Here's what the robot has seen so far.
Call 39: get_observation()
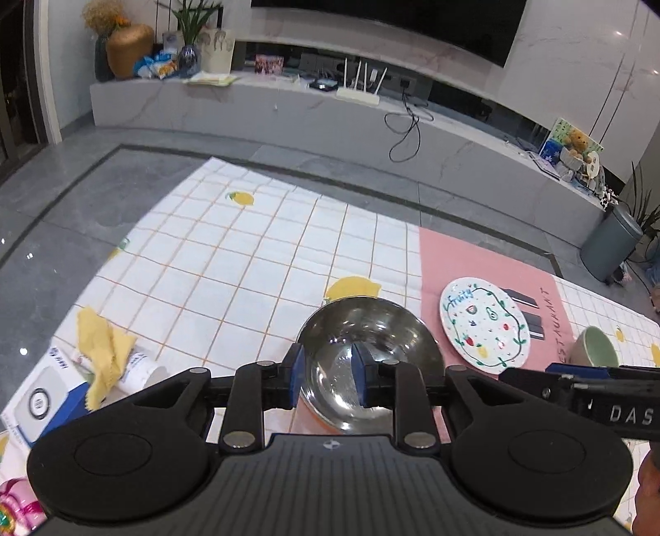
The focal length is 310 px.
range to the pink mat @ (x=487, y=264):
0.45 m
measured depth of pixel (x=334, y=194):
1.20 m
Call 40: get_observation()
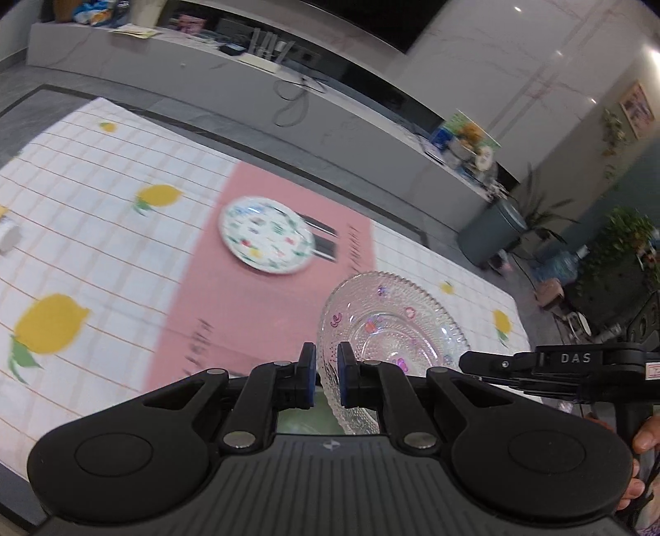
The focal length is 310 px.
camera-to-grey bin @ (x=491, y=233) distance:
1.56 m
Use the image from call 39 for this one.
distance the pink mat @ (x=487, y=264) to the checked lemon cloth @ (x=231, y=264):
0.38 m
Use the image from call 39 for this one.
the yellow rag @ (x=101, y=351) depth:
0.22 m
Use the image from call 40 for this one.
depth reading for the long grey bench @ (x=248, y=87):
1.21 m
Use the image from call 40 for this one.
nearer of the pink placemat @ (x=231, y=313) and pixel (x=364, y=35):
The pink placemat @ (x=231, y=313)
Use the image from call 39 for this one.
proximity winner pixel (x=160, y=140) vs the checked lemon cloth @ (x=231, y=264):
The checked lemon cloth @ (x=231, y=264)
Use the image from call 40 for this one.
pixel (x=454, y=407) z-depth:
0.07 m
